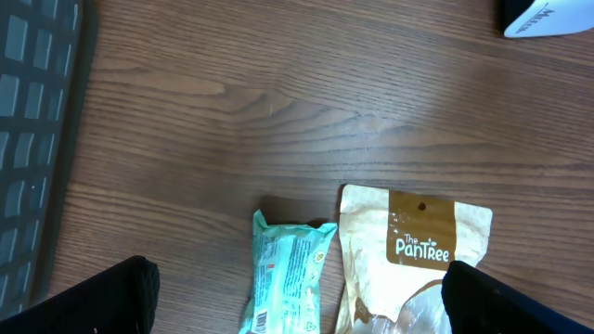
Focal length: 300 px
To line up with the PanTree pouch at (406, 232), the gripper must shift right.
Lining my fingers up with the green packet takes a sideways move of 0.005 m left.
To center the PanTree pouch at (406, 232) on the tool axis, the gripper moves 0.100 m right and 0.102 m down.
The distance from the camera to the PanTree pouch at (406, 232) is 0.275 m.
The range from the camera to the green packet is 0.267 m.
